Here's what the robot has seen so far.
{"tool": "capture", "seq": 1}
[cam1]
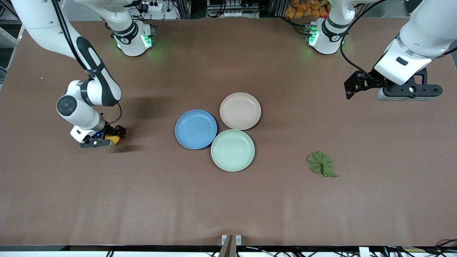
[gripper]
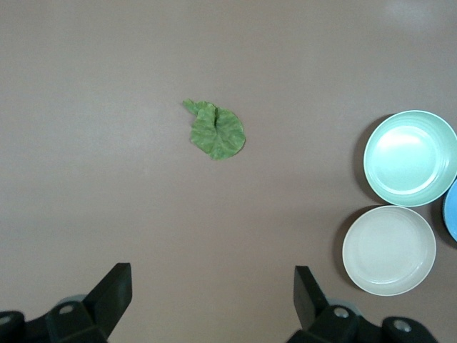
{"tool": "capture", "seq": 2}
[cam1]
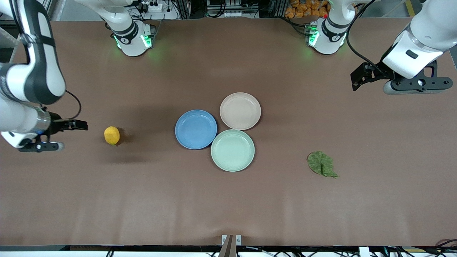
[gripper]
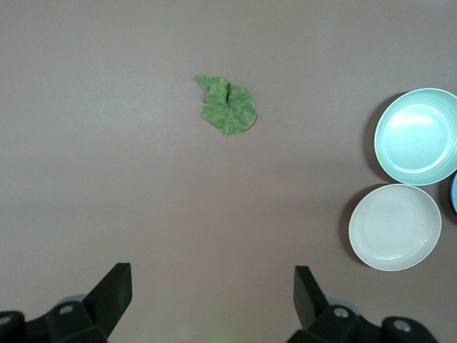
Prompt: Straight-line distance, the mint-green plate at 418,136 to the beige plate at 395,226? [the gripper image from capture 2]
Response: About 0.201 m.

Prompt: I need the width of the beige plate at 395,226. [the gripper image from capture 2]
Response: About 0.199 m.

